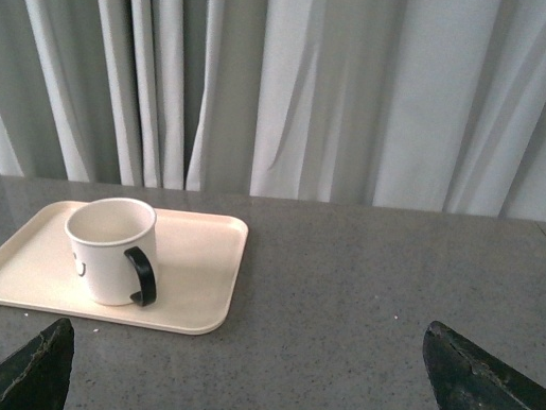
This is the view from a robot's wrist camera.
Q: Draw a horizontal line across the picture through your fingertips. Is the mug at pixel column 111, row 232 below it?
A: No.
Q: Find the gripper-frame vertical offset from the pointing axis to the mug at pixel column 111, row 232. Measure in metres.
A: The gripper should go 0.164m down.
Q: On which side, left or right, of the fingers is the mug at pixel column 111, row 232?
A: The mug at pixel column 111, row 232? left.
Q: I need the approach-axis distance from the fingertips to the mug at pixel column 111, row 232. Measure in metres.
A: 0.340m from the fingertips.
